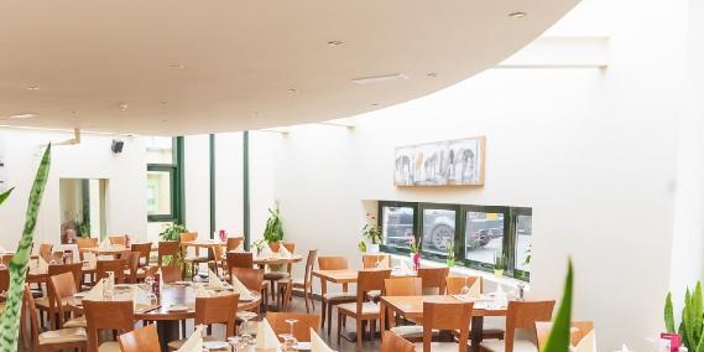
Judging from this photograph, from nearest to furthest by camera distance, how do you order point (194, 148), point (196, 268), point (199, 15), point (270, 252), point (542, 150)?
point (199, 15) < point (542, 150) < point (196, 268) < point (270, 252) < point (194, 148)

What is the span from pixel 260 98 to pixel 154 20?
9.57 feet

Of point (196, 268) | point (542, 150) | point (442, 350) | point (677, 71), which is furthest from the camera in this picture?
point (196, 268)

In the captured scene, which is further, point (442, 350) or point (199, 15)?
point (442, 350)

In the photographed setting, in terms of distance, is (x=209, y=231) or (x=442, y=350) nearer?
(x=442, y=350)

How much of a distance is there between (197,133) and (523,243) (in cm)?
623

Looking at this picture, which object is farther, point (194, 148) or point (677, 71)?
point (194, 148)

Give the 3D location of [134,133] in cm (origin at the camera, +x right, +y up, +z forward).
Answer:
(-367, 69, 1108)

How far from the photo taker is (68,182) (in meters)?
12.3

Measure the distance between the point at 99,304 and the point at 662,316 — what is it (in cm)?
392

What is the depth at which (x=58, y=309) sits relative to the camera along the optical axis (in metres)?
5.83

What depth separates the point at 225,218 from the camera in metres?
13.2

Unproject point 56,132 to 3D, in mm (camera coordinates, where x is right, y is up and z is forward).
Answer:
(-5254, 756, 11655)

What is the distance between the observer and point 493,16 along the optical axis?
367cm

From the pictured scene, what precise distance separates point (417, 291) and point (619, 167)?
2.25 m

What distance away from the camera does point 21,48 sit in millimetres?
4332

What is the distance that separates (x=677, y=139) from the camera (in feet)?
14.3

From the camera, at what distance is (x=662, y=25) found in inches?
184

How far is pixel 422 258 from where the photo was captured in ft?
27.8

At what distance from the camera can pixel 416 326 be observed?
20.5ft

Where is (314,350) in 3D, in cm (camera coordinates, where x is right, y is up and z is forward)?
(-22, -100, 370)

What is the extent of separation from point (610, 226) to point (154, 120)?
5916 millimetres

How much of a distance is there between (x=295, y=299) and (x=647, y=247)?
6187 millimetres
